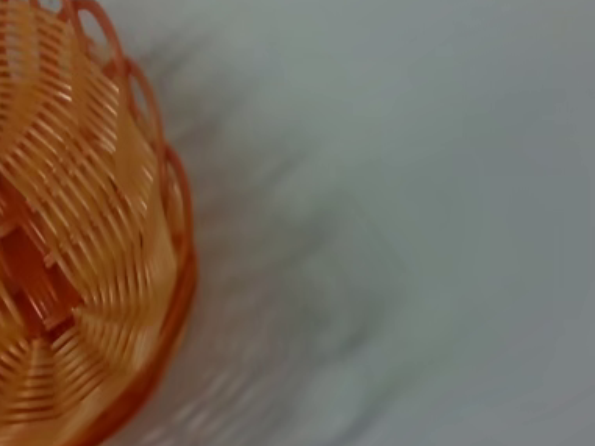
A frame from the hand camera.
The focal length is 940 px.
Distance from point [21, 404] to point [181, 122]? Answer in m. 0.105 meters.
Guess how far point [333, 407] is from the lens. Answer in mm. 246 millimeters.
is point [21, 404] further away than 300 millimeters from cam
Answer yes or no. No.
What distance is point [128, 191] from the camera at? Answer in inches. 10.9 inches.
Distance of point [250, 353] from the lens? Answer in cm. 26.0 centimeters.
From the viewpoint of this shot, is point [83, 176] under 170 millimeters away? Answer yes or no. No.
